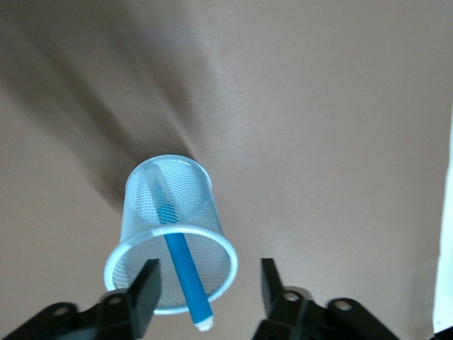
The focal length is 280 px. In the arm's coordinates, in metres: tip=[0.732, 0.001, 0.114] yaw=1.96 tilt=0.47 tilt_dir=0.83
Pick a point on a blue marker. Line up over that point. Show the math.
Blue marker: pixel (195, 297)
Where the gripper would land: (189, 176)
Gap right in the picture: about -0.010 m (measured in the arm's xy plane; from this camera angle, the point appears right of the landing spot)
Gap up in the picture: about -0.041 m
Picture right, in the arm's axes = (cos(yaw), sin(yaw)) = (cos(1.96), sin(1.96)) = (-0.379, 0.925)
Picture up, in the arm's axes = (-sin(yaw), cos(yaw)) = (-0.925, -0.379)
Move = gap right * picture right + gap up * picture up = -0.010 * (-0.379, 0.925) + (-0.041) * (-0.925, -0.379) = (0.042, 0.006) m
Target = tip + move = (0.732, 0.001) + (0.042, 0.006) = (0.774, 0.007) m
Length of the move = sqrt(0.042^2 + 0.006^2) = 0.042 m
Lined up before the move (within 0.02 m)? 0.042 >= 0.02, so no
